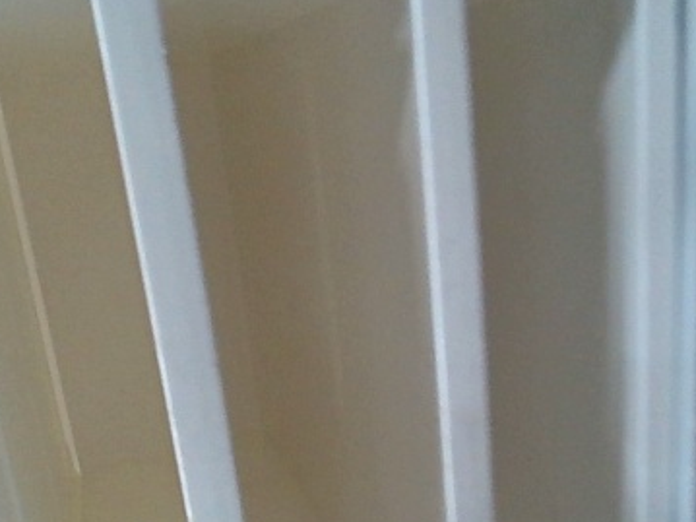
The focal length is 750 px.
Prompt: How far from the camera would you say point (600, 513) is in centimeters? Return JSON.
Response: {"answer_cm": 25.5}

Prompt: Estimate the camera's range to point (474, 406). Use centimeters. Return JSON.
Response: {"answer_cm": 19.2}

Prompt: Length of the straight line joining point (169, 16) and point (534, 340) in centimeters? Return JSON.
Response: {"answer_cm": 17.0}

Prompt: I'd like to know which is nearer the camera: point (408, 32) or point (600, 521). Return JSON.
Response: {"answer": "point (408, 32)"}

Prompt: How far is point (497, 177) from me, looking through this camera in centimeters? Return JSON.
Response: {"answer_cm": 26.6}

